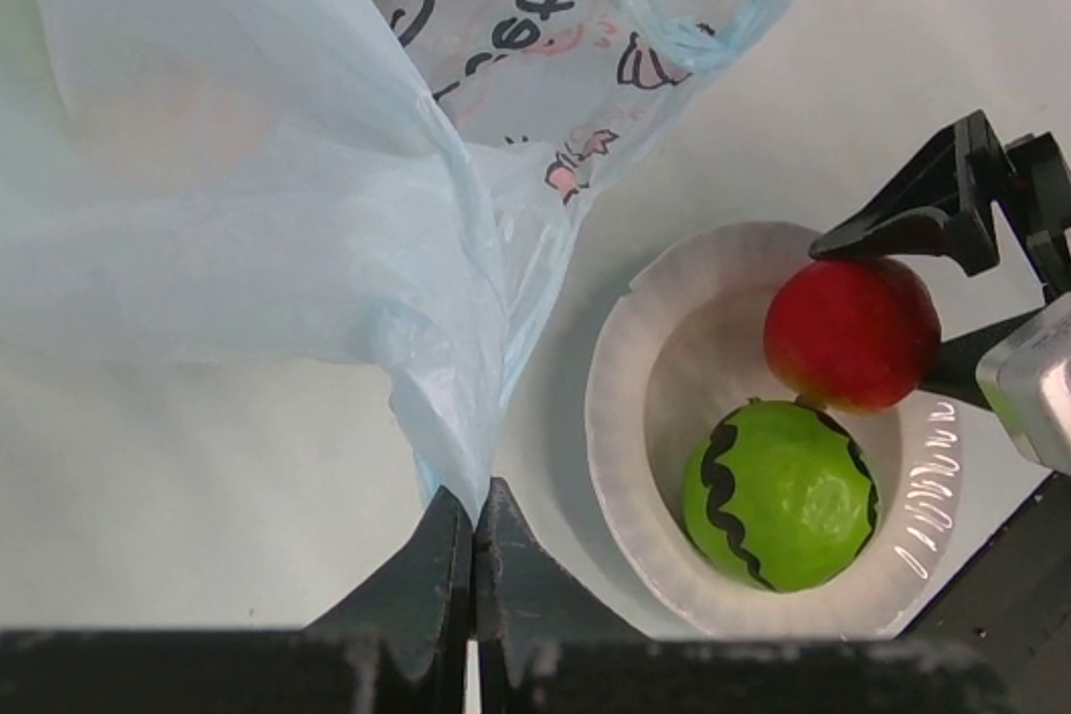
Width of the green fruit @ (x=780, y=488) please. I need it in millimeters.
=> Around 77 mm, I'd say.
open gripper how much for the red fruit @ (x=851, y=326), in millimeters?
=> 75 mm
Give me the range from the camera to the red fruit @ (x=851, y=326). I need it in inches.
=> About 13.3 in.
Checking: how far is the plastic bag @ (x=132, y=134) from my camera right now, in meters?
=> About 0.315 m.
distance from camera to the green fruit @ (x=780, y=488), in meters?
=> 0.319 m from the camera.
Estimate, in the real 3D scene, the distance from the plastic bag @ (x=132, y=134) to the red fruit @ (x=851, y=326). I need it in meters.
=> It comes to 0.309 m.
